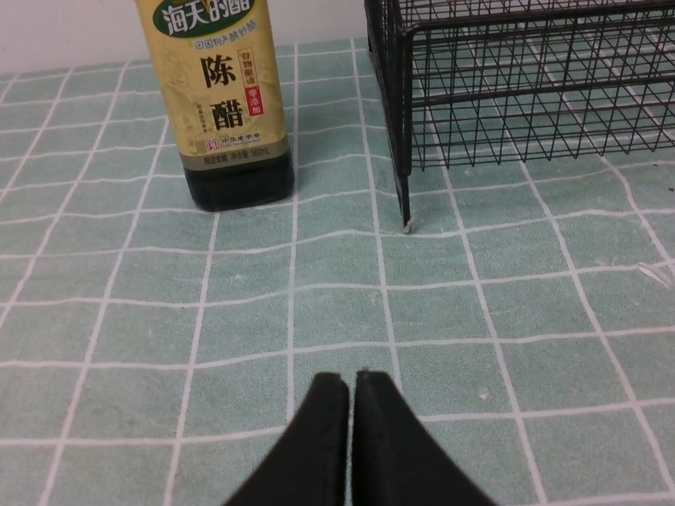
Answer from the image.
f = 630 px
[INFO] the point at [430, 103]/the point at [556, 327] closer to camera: The point at [556, 327].
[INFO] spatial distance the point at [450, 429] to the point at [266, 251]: 0.147 m.
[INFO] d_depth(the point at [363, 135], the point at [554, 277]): 0.116 m.
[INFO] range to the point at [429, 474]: 0.080 m.
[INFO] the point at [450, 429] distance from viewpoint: 0.263 m.
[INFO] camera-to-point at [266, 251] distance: 0.356 m.
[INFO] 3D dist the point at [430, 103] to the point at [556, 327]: 0.149 m.
